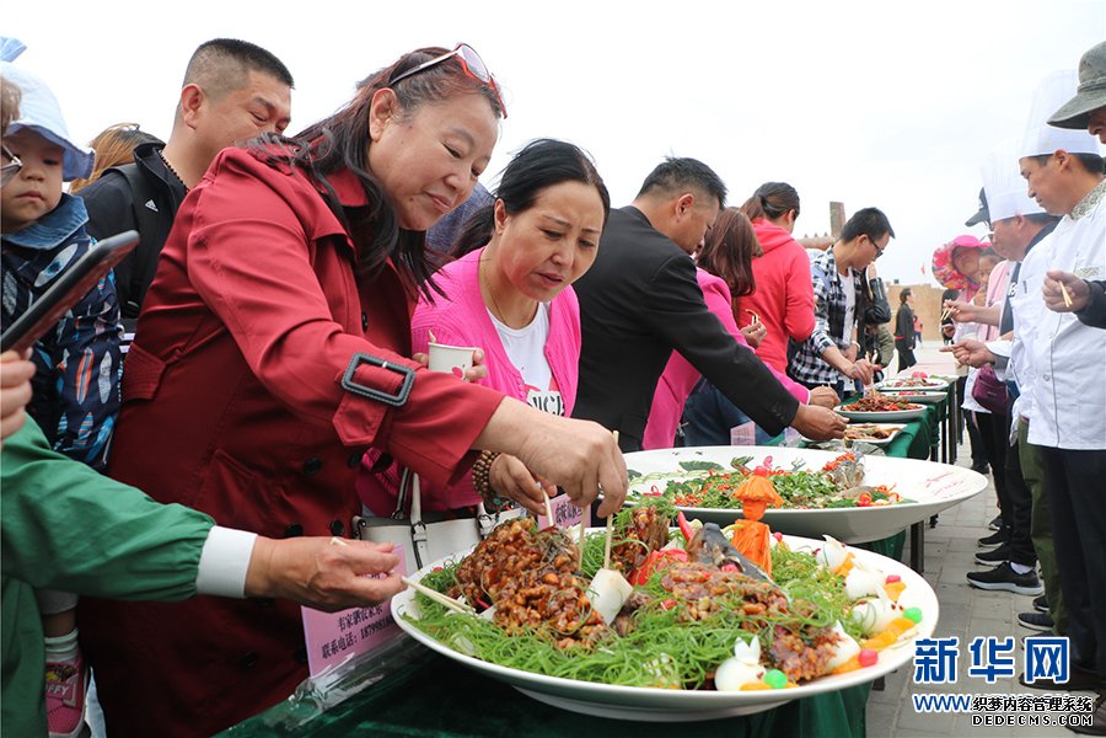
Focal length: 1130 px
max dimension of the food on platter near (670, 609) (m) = 0.61
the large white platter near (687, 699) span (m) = 0.58
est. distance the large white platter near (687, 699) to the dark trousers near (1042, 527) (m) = 2.80
